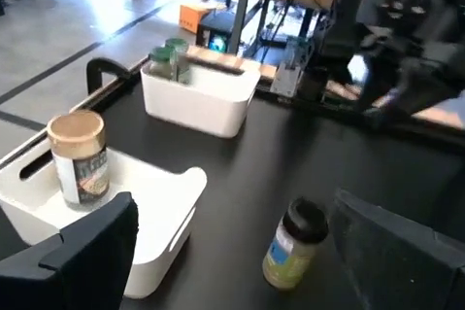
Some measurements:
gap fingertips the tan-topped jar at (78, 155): 10.5 in
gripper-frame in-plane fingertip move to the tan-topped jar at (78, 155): left by 5.7 in and down by 2.4 in
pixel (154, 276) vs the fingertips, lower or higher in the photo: lower
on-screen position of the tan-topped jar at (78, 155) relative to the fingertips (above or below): above
